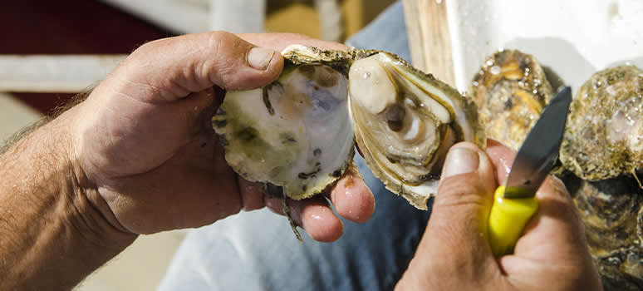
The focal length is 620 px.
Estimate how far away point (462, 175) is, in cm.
27.7
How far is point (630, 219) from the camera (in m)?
0.36
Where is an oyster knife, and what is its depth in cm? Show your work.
Pixel: (527, 176)
Edges: (494, 254), (567, 86)
Size in the image = √((567 − 494)² + (254 − 86)²) = 183 px
True size ≈ 7.8 cm
Distance = focal length × true size ÷ size in the image = 620 × 7.8 ÷ 183 = 26.4 cm
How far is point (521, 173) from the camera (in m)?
0.26
